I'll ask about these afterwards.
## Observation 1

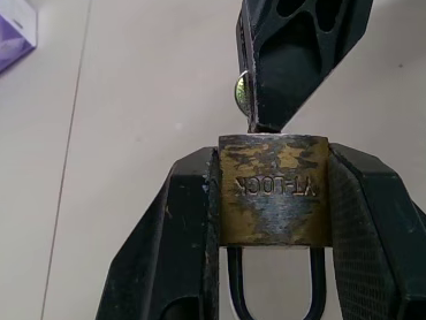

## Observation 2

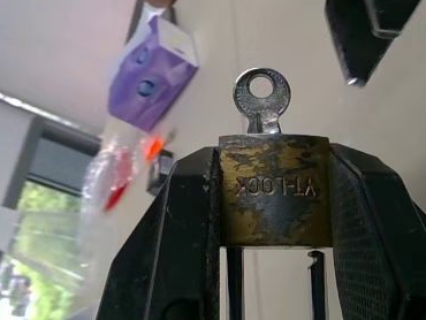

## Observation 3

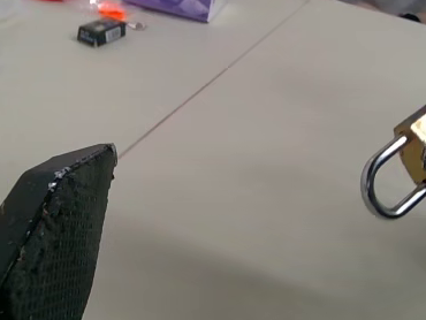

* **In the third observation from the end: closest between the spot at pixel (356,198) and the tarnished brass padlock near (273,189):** The spot at pixel (356,198).
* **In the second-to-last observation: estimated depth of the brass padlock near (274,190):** 9.6 cm.
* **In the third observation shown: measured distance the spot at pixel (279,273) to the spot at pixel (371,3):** 77.1 cm.
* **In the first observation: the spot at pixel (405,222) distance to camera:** 6.7 cm.
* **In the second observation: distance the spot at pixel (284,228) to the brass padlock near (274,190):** 0.8 cm.
